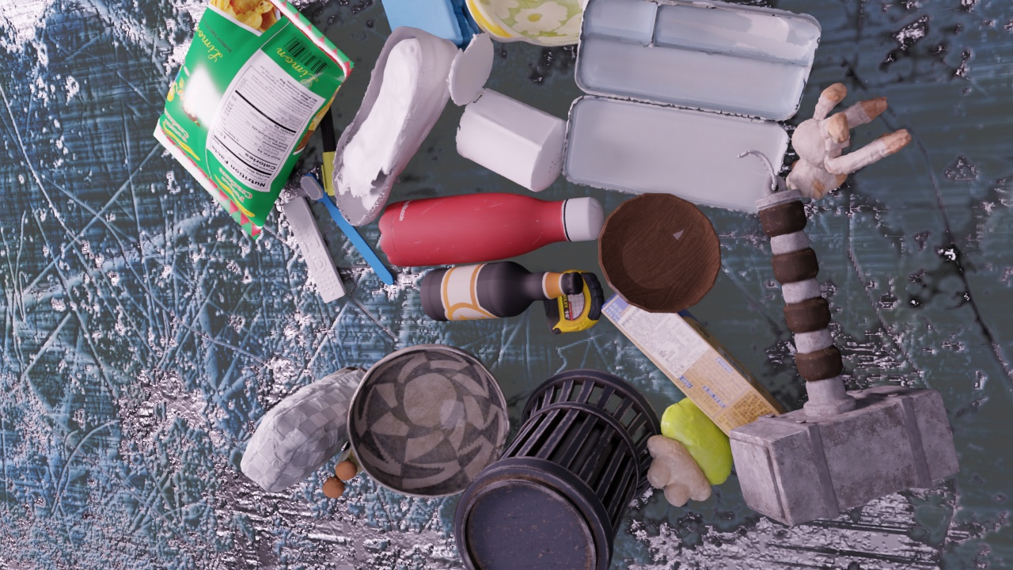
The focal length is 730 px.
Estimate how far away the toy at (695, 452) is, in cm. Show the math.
Edge pixels: (661, 415), (726, 480)
Actual size across the line of sight ~ 9.1 cm
Apparent size = sqrt((726 - 661)**2 + (480 - 415)**2) = 92 px
Depth = focal length * actual size / apparent size = 730 * 9.1 / 92 = 72.2 cm
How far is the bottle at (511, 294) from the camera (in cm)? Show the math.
Edge pixels: (420, 295), (584, 284)
Actual size across the line of sight ~ 17.3 cm
Apparent size = sqrt((584 - 420)**2 + (295 - 284)**2) = 164 px
Depth = focal length * actual size / apparent size = 730 * 17.3 / 164 = 77.0 cm
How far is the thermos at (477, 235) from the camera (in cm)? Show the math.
Edge pixels: (379, 236), (603, 216)
Actual size across the line of sight ~ 23.7 cm
Apparent size = sqrt((603 - 379)**2 + (236 - 216)**2) = 225 px
Depth = focal length * actual size / apparent size = 730 * 23.7 / 225 = 76.9 cm
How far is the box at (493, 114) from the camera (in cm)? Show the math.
Edge pixels: (451, 63), (556, 180)
Actual size across the line of sight ~ 15.2 cm
Apparent size = sqrt((556 - 451)**2 + (180 - 63)**2) = 157 px
Depth = focal length * actual size / apparent size = 730 * 15.2 / 157 = 70.7 cm
